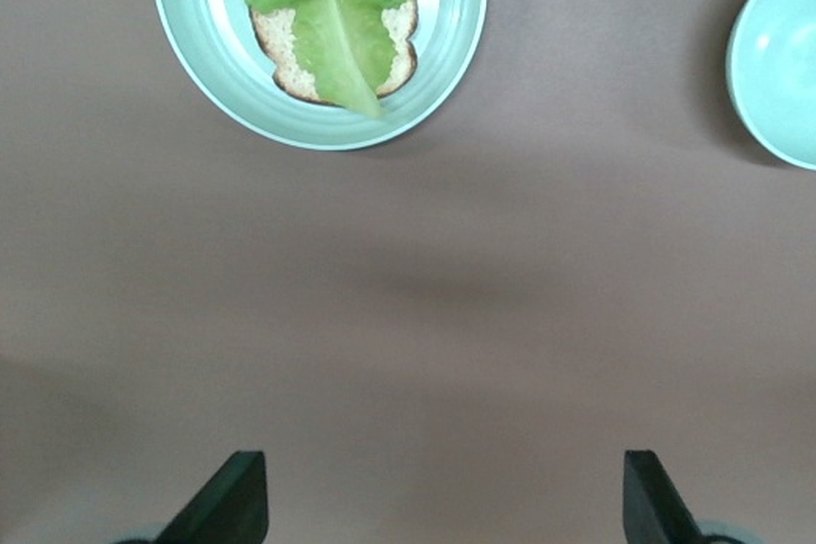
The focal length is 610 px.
Work out how far the gripper fingertips are from the plate at (232, 72). The distance from the fingertips to the plate at (232, 72) is 31.4 centimeters.
